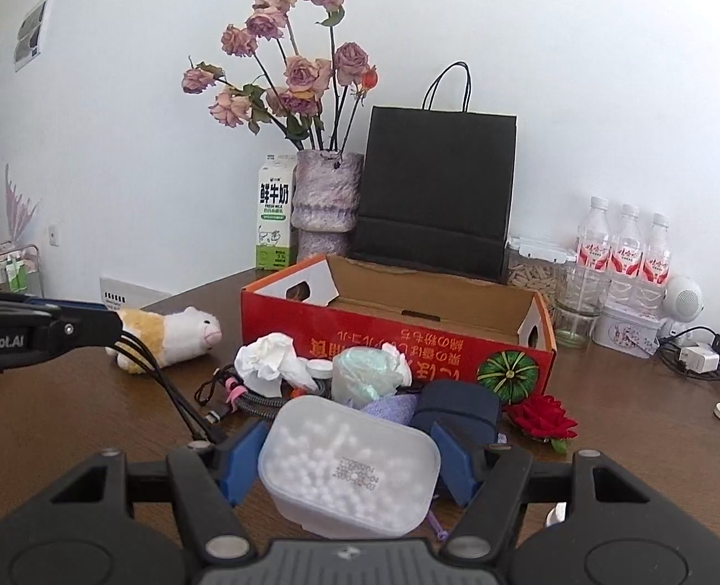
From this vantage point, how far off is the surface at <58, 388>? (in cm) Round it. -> It's 33 cm away.
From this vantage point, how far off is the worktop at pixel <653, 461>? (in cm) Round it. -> It's 29 cm away.
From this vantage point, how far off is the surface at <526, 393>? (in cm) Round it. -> It's 36 cm away.
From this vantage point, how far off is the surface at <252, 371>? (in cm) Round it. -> It's 35 cm away.
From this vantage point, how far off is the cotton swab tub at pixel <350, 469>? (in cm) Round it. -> It's 12 cm away.
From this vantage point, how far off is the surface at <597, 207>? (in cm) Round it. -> It's 61 cm away.
